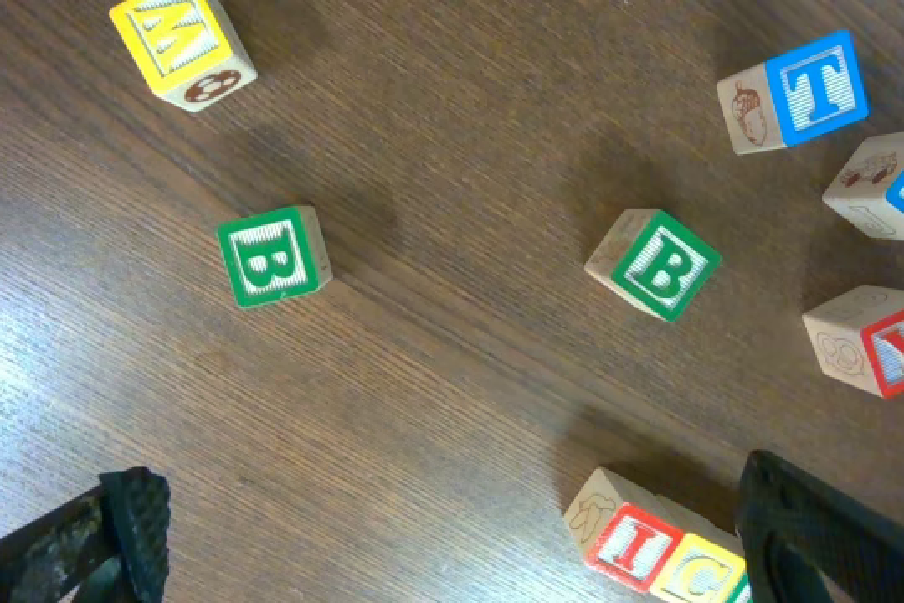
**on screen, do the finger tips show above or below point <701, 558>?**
above

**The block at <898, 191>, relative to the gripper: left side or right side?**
right

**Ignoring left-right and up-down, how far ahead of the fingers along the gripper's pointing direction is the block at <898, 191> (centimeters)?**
11.8 cm

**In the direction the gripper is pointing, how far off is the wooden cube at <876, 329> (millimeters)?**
105 mm

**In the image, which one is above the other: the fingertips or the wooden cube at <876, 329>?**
the wooden cube at <876, 329>

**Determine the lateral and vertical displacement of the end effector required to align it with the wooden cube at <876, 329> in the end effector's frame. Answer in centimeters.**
right by 16.4 cm; down by 2.4 cm

